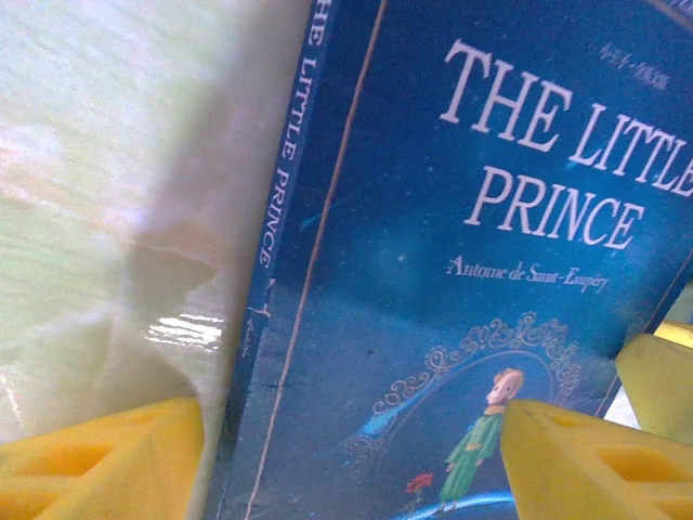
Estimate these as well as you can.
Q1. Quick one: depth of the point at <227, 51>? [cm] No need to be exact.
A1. 7 centimeters

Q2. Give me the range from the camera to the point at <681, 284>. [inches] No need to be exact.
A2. 6 inches

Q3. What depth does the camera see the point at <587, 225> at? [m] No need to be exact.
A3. 0.11 meters

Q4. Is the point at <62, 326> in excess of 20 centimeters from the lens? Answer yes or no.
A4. No

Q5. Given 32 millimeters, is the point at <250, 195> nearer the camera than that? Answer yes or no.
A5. No

